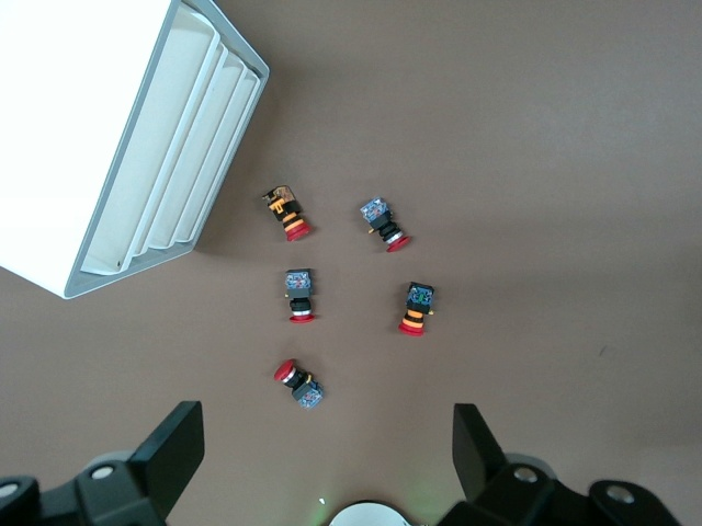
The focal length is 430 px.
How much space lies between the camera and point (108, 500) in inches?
3.79

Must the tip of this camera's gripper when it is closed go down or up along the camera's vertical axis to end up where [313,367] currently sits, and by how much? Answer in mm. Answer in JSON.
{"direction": "down", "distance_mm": 97}

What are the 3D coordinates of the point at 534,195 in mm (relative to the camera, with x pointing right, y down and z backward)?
(262, -105, -616)

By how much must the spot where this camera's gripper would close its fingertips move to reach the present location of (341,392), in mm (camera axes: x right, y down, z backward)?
(-10, 140, -521)

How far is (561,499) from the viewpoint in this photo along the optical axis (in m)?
0.10

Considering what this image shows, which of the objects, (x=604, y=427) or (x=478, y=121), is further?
(x=604, y=427)

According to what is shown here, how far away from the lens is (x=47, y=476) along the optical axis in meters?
0.73

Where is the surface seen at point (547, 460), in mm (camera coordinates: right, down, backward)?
(321, 320, -699)

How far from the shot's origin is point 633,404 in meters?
0.68

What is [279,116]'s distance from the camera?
604mm

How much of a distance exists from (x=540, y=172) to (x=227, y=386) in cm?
58.2

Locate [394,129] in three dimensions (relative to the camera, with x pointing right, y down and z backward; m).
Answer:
(0.057, -0.196, -0.603)

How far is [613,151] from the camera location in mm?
601

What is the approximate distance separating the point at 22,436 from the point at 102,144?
0.66 m

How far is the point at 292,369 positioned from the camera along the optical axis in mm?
662

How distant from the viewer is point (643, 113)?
590 mm

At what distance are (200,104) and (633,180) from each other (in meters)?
0.59

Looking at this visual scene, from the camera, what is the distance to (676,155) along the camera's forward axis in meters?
0.60

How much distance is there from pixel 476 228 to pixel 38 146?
1.715 feet

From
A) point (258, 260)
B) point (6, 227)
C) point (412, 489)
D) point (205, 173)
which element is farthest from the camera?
point (412, 489)

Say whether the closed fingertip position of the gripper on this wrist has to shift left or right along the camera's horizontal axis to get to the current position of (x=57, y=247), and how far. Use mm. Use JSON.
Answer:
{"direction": "left", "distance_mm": 236}

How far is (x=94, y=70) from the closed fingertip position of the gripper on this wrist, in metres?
0.33

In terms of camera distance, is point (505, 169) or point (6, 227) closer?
point (6, 227)

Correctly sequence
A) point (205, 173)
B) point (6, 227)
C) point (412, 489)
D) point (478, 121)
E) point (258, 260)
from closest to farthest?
point (6, 227)
point (205, 173)
point (478, 121)
point (258, 260)
point (412, 489)

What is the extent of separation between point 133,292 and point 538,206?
629 millimetres

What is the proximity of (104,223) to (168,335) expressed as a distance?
1.140 ft

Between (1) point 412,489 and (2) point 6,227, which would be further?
(1) point 412,489
